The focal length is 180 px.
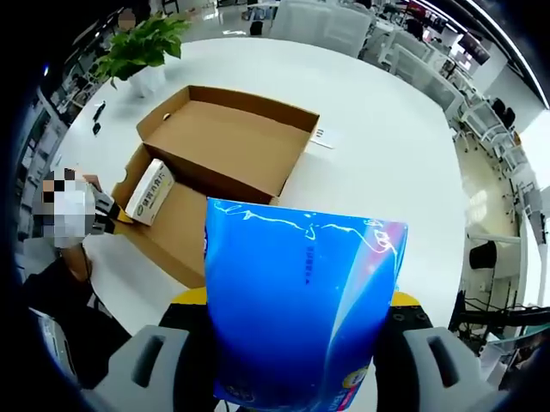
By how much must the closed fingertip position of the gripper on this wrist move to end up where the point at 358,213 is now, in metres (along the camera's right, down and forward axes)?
(0.121, -0.048, 0.189)

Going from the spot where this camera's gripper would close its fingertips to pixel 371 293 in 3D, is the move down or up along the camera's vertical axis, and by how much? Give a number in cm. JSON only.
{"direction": "up", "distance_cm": 1.9}

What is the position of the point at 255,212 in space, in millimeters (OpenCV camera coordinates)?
(-12, 1, 70)

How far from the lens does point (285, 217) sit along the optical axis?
0.07 meters

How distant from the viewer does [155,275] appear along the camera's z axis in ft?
0.85

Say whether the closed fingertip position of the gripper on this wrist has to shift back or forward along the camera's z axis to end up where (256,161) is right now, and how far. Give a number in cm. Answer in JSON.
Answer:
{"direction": "forward", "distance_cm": 11.7}

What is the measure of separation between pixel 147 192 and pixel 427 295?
23.21 inches

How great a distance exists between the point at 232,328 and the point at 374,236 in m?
0.07

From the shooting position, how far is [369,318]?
65mm

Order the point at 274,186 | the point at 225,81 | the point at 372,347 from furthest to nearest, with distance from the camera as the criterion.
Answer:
1. the point at 225,81
2. the point at 274,186
3. the point at 372,347

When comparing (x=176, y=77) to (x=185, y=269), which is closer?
(x=185, y=269)

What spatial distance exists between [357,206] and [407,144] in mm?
264

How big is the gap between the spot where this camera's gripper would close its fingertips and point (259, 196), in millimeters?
140

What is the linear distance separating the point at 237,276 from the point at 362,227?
0.175ft

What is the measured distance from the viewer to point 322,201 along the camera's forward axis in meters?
0.32

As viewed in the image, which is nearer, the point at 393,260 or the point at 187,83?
the point at 393,260

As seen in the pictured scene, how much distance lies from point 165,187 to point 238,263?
1.050 ft

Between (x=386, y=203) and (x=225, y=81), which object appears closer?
(x=386, y=203)

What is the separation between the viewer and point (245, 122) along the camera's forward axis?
0.930ft

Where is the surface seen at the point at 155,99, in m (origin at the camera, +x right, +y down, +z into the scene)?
(-0.454, -0.383, 0.413)

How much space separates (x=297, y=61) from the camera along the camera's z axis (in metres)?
0.49

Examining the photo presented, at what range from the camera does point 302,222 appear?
0.225ft

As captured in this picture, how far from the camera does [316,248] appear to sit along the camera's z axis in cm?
6.7

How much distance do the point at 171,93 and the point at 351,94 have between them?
576mm

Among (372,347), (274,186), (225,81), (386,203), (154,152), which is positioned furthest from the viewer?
(225,81)

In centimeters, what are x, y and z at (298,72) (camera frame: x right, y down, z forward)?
(3.7, -43.9, 45.6)

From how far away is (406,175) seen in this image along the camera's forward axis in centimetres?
35.3
